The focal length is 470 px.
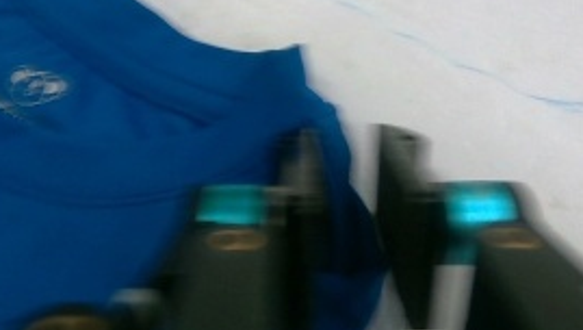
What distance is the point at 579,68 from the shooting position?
12.6 cm

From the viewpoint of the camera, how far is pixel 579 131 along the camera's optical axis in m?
0.118

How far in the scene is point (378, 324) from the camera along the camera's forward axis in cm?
9.0

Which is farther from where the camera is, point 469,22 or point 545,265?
point 469,22

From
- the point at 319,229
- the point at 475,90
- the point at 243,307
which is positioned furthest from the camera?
the point at 475,90

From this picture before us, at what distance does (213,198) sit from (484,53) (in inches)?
3.60

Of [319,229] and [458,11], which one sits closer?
[319,229]

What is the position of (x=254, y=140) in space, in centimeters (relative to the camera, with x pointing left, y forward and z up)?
(0.8, 10.3, 0.5)

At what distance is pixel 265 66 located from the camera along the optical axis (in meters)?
0.115

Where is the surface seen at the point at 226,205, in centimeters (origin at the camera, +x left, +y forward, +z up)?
(1.1, 7.8, -0.7)

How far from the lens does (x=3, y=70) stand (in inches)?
4.93

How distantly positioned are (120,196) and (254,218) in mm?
40

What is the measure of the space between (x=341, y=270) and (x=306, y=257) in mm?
17

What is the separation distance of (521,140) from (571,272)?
0.063 m

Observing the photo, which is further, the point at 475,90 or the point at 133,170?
the point at 475,90

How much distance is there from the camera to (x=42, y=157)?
10.5cm

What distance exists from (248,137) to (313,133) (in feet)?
0.048

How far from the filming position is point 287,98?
0.346ft

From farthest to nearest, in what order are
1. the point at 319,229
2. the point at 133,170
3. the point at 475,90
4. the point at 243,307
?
the point at 475,90 → the point at 133,170 → the point at 319,229 → the point at 243,307

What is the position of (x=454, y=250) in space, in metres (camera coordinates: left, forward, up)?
(-0.025, 0.073, -0.013)

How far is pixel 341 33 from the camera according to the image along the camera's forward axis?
0.136m

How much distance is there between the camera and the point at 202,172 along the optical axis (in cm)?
10.2

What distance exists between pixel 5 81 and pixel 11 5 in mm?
34
